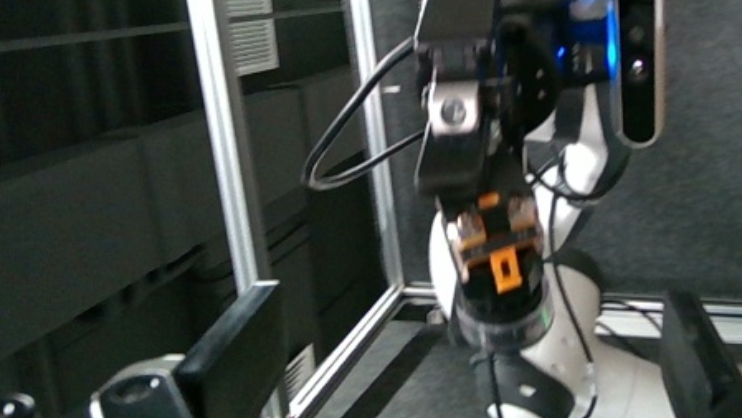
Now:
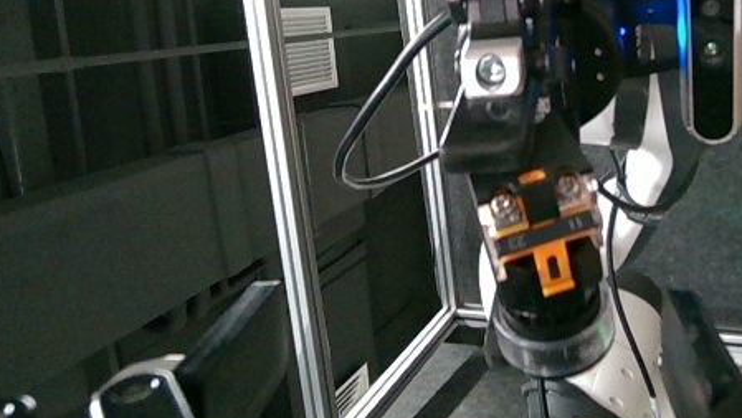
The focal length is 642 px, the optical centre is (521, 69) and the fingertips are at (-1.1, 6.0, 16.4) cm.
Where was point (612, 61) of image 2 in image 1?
[552, 79]
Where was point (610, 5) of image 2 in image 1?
[550, 29]
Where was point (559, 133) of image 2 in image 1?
[509, 162]
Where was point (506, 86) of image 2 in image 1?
[466, 124]
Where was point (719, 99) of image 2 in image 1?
[643, 110]
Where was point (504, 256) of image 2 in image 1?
[467, 261]
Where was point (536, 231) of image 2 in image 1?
[492, 241]
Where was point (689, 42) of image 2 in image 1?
[618, 62]
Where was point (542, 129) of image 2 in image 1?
[496, 159]
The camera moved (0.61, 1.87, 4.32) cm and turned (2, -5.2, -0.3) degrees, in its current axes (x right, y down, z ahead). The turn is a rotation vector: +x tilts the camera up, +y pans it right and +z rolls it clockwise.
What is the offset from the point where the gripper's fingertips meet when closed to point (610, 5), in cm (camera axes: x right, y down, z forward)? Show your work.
Same point in image 1: (550, 29)
Lens distortion: small
Without the rotation = (550, 29) rotated by (-2, 5.2, 0.3) degrees = (609, 52)
Parallax in y = 52 - 5 = 47 px
Pixels from centre = 52 - 69 = -17 px
Depth = (focal length × move down - pixels from centre × move ahead) / parallax = (642 × 1.87 - (-17) × 4.32) / 47 = (1200.54 - (-73.44)) / 47 = 1273.98 / 47 = 27.1 cm
Right of the camera = (x - centre x) × depth / focal length = (610 - 521) × 27.1 / 642 = 3.8 cm
Down from the camera = (y - centre y) × depth / focal length = (5 - 69) × 27.1 / 642 = -2.7 cm
Offset = (right, down, depth) - fingertips = (3.8, -2.7, 27.1) - (-1.1, 6.0, 16.4) = (4.9, -8.7, 10.7) cm
Between the fingers? no
